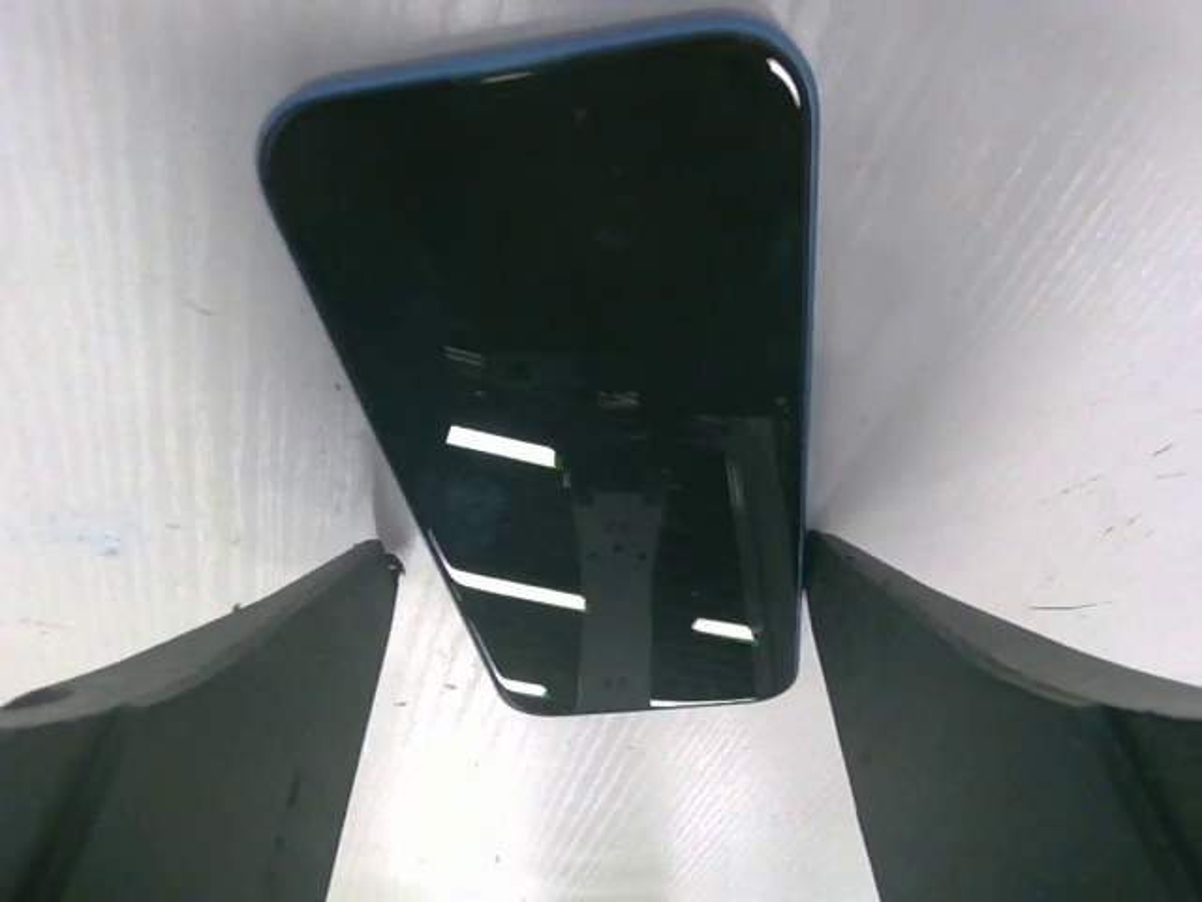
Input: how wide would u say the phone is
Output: 7.3 centimetres
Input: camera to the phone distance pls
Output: 11.1 centimetres
